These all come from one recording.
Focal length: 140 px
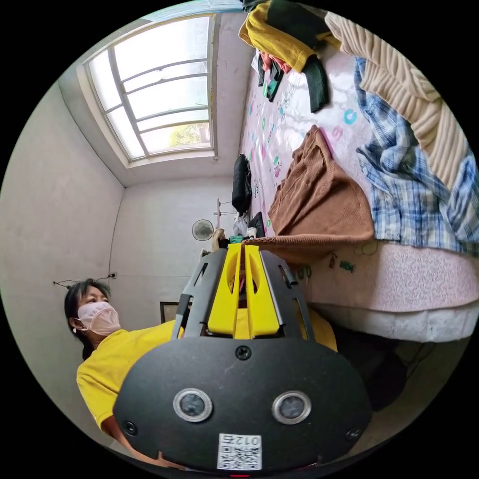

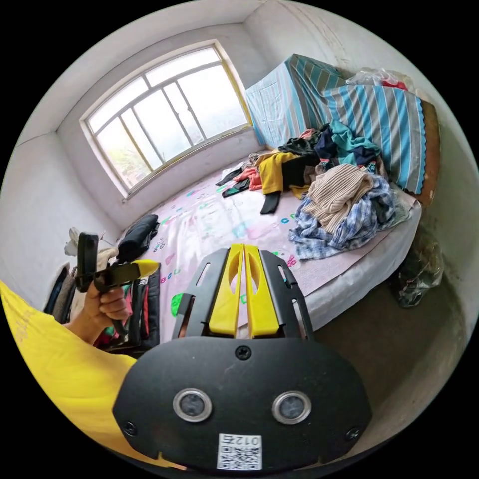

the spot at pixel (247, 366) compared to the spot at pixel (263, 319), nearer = The spot at pixel (247, 366).
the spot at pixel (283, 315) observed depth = 6 centimeters.
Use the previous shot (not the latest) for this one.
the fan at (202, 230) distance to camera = 143 centimeters.
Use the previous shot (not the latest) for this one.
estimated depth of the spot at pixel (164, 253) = 214 centimeters.
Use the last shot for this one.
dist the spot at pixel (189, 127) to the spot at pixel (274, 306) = 217 centimeters.
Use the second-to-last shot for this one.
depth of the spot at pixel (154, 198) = 240 centimeters.
